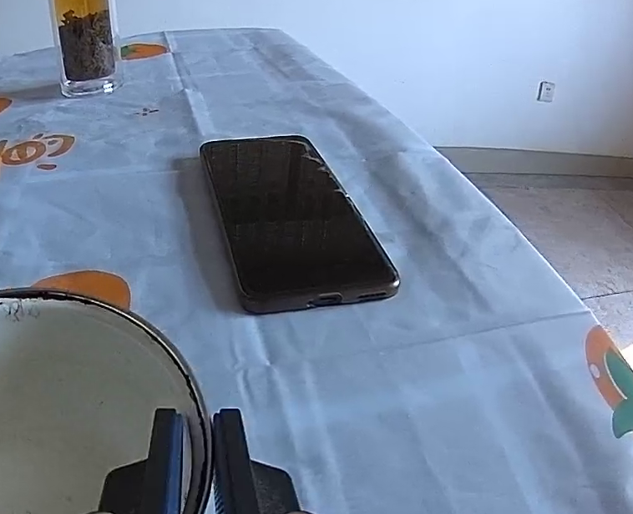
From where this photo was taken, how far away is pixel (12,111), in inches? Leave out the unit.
16.1
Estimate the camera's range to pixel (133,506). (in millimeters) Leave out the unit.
79
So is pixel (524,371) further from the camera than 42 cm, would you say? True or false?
false
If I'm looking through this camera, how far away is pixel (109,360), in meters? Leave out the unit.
0.134
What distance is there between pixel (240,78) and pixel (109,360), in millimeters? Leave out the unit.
411
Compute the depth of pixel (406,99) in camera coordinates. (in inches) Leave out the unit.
79.0
